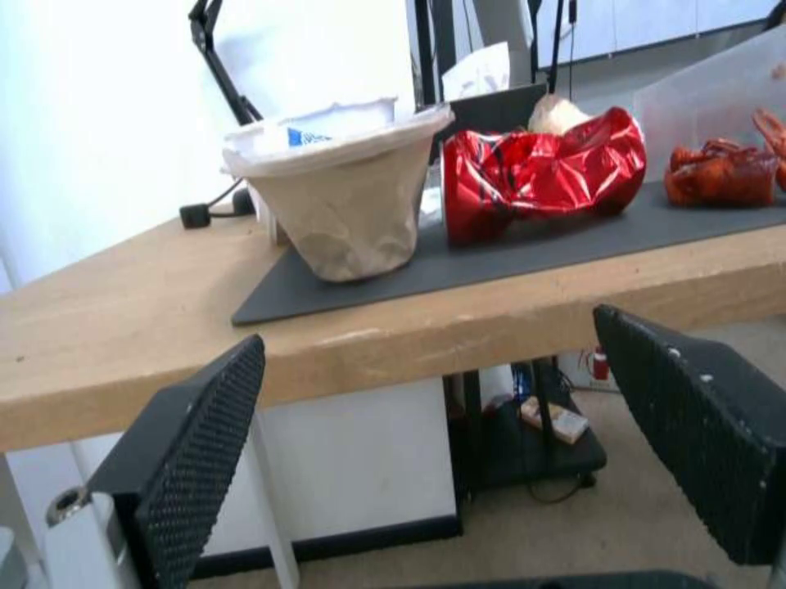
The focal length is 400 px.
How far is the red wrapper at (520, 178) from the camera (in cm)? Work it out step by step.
Physical size ≈ 12.3 cm
Opposite edges: (444, 190), (645, 159)
Size in pixels = √((645 - 444)² + (190 - 159)²) = 203 px
Depth = focal length × physical size / size in pixels = 400 × 12.3 / 203 = 24.2 cm
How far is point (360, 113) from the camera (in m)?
0.437
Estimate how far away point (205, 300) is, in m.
0.278
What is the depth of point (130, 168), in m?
0.801
